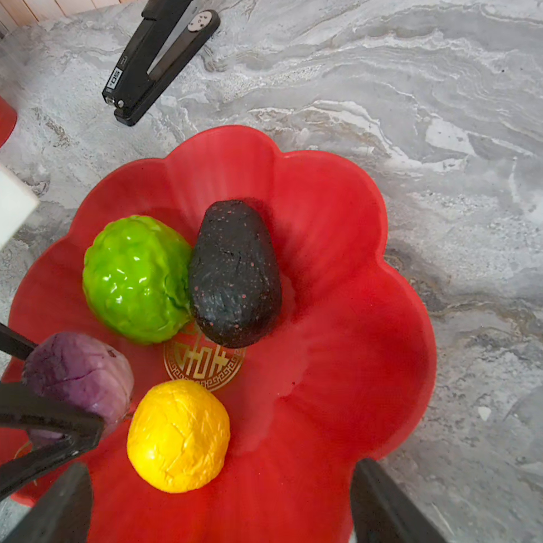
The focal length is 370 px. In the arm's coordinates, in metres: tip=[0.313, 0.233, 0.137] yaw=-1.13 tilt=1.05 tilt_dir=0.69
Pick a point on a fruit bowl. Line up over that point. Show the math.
Fruit bowl: pixel (325, 392)
Where the gripper would land: (295, 490)
Offset right in the image ≈ 0.017 m
Offset up in the image ≈ 0.043 m
Image right, in the arm's axes = (cos(yaw), sin(yaw)) = (cos(-1.13), sin(-1.13)) = (0.427, -0.904)
Image up, in the arm's axes = (-sin(yaw), cos(yaw)) = (0.904, 0.427)
Move = offset right * image right + offset up * image up = 0.017 * (0.427, -0.904) + 0.043 * (0.904, 0.427) = (0.046, 0.003) m
New position = tip + move = (0.313, 0.233) + (0.046, 0.003) = (0.359, 0.236) m
Distance to move = sqrt(0.046^2 + 0.003^2) = 0.046 m
Already lined up (within 0.02 m)? 0.046 >= 0.02, so no
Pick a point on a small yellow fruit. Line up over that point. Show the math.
Small yellow fruit: pixel (180, 424)
Where the gripper would land: (295, 490)
Offset right in the image ≈ -0.048 m
Offset up in the image ≈ 0.026 m
Image right, in the arm's axes = (cos(yaw), sin(yaw)) = (cos(-1.13), sin(-1.13)) = (0.427, -0.904)
Image up, in the arm's axes = (-sin(yaw), cos(yaw)) = (0.904, 0.427)
Move = offset right * image right + offset up * image up = -0.048 * (0.427, -0.904) + 0.026 * (0.904, 0.427) = (0.003, 0.054) m
New position = tip + move = (0.313, 0.233) + (0.003, 0.054) = (0.316, 0.287) m
Distance to move = sqrt(0.003^2 + 0.054^2) = 0.054 m
Already lined up (within 0.02 m)? 0.054 >= 0.02, so no
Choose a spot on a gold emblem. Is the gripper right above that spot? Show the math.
Gold emblem: pixel (203, 362)
Where the gripper would land: (295, 490)
Offset right in the image ≈ -0.058 m
Offset up in the image ≈ 0.069 m
Image right, in the arm's axes = (cos(yaw), sin(yaw)) = (cos(-1.13), sin(-1.13)) = (0.427, -0.904)
Image up, in the arm's axes = (-sin(yaw), cos(yaw)) = (0.904, 0.427)
Move = offset right * image right + offset up * image up = -0.058 * (0.427, -0.904) + 0.069 * (0.904, 0.427) = (0.038, 0.082) m
New position = tip + move = (0.313, 0.233) + (0.038, 0.082) = (0.351, 0.315) m
Distance to move = sqrt(0.038^2 + 0.082^2) = 0.090 m
Lined up (within 0.02 m)? 0.090 >= 0.02, so no
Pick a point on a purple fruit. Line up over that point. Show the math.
Purple fruit: pixel (76, 371)
Where the gripper would land: (295, 490)
Offset right in the image ≈ -0.097 m
Offset up in the image ≈ 0.050 m
Image right, in the arm's axes = (cos(yaw), sin(yaw)) = (cos(-1.13), sin(-1.13)) = (0.427, -0.904)
Image up, in the arm's axes = (-sin(yaw), cos(yaw)) = (0.904, 0.427)
Move = offset right * image right + offset up * image up = -0.097 * (0.427, -0.904) + 0.050 * (0.904, 0.427) = (0.004, 0.109) m
New position = tip + move = (0.313, 0.233) + (0.004, 0.109) = (0.317, 0.342) m
Distance to move = sqrt(0.004^2 + 0.109^2) = 0.109 m
Already lined up (within 0.02 m)? 0.109 >= 0.02, so no
